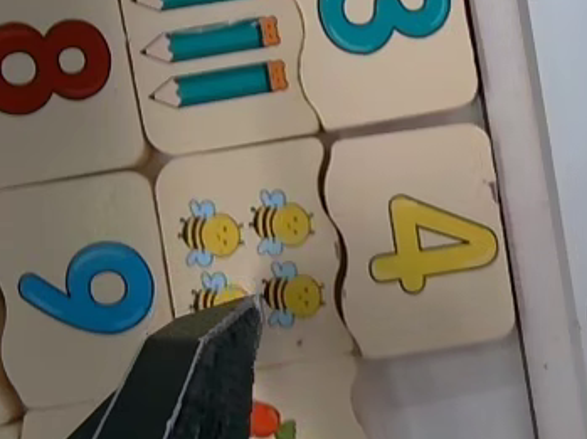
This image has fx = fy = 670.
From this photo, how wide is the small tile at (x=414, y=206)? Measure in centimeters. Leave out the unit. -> 2.6
